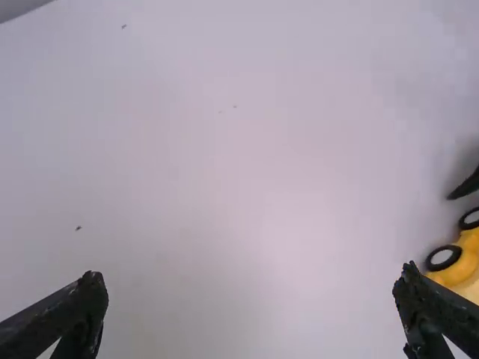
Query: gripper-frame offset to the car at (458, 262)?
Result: right 152 mm, down 70 mm, forward 91 mm
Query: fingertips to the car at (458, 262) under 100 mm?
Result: no
